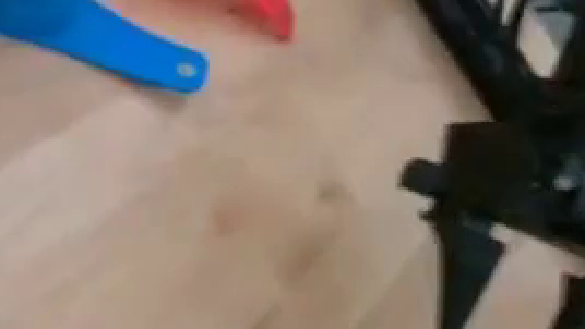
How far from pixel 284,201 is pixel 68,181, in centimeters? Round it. 13
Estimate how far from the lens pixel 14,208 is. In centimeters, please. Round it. 33
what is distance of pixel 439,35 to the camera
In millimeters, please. 607
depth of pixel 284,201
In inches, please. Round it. 17
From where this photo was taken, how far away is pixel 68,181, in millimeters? 354
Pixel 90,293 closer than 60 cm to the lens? Yep
